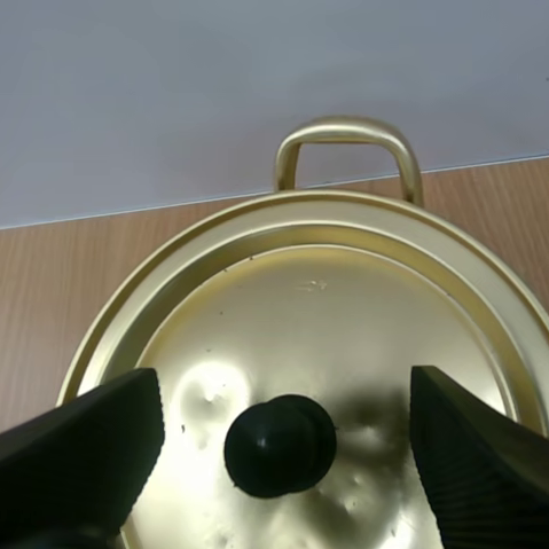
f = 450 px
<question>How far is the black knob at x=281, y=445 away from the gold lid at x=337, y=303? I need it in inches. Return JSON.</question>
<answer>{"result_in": 2.1}</answer>
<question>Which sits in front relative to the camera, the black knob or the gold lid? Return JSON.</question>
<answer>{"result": "black knob"}</answer>
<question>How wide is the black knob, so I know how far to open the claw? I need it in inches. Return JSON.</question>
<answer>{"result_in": 1.3}</answer>
